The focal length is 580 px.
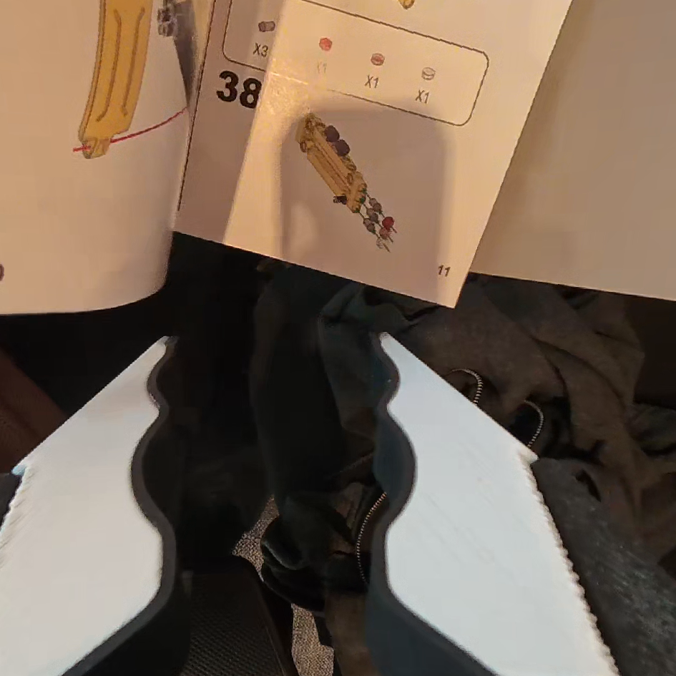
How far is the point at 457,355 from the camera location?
0.444 metres

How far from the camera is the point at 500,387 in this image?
436mm

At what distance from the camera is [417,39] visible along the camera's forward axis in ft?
0.557

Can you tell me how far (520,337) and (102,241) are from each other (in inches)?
14.20

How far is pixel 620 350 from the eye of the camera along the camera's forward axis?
43.5 centimetres

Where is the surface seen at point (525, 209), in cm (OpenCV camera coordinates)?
(5.5, -3.7, 18.6)

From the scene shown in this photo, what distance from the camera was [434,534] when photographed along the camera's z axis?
0.080 metres

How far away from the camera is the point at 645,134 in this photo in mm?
181

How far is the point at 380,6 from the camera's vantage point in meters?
0.167

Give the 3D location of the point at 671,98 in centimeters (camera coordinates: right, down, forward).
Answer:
(9.1, -6.4, 17.9)

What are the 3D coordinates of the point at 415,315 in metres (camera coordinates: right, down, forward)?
(0.059, -0.013, 0.468)

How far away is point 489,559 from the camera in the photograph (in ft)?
0.252

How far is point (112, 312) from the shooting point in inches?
10.13

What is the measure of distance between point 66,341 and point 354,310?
0.897ft
